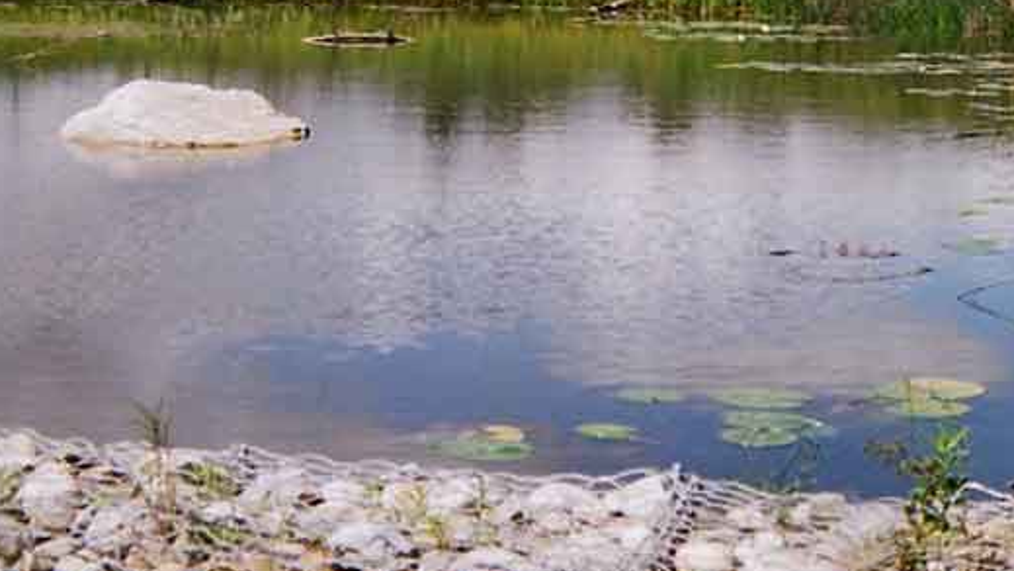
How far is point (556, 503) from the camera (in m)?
5.53
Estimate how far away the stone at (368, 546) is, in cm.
515.2
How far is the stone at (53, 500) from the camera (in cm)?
546.5
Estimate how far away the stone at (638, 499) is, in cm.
550.8
